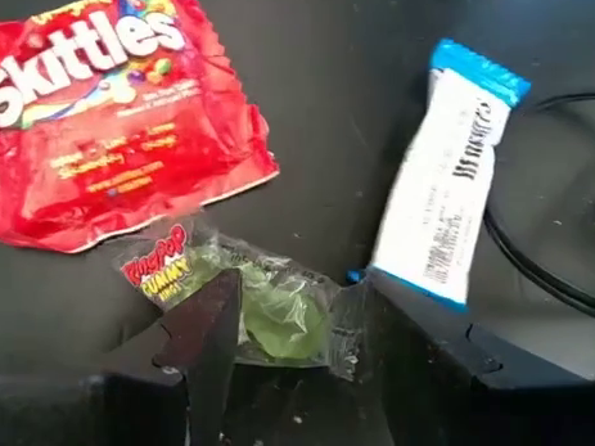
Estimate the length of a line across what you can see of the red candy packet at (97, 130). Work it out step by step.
True size: about 6.0 cm
Edge pixels: (54, 11), (134, 229)
Size in the image = sqrt((134 - 54)^2 + (229 - 11)^2) = 232 px
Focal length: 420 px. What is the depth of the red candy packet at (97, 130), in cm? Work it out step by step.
Distance from the camera = focal length * true size / size in the image = 420 * 6.0 / 232 = 10.9 cm
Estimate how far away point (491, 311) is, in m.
0.13
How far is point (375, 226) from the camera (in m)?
0.13
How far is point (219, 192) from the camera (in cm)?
12.1
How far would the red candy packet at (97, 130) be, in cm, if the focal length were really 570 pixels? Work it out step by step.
Distance from the camera = focal length * true size / size in the image = 570 * 6.0 / 232 = 14.7 cm
